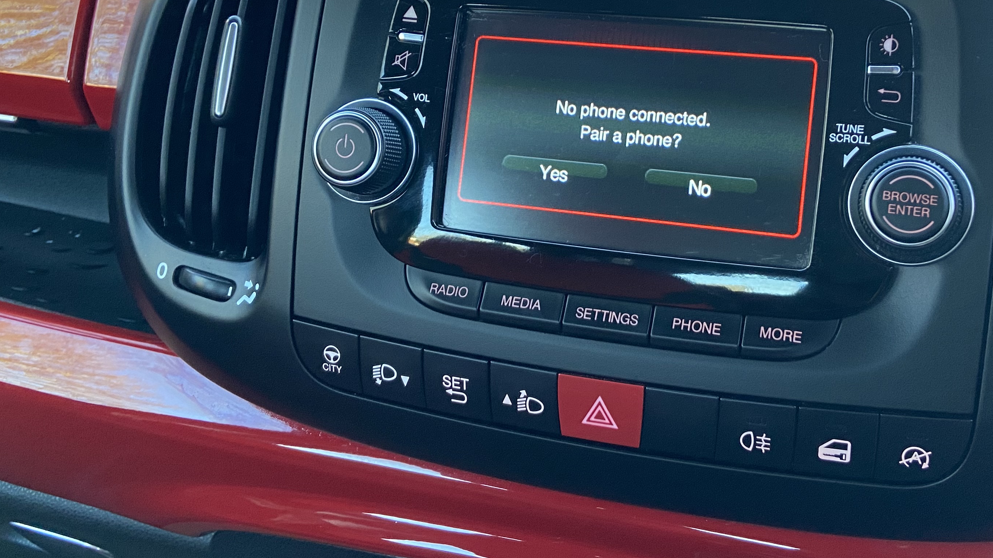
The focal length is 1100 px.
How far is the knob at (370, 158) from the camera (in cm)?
33.1
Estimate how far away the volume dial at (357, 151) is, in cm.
33.1
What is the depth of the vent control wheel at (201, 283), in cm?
35.3
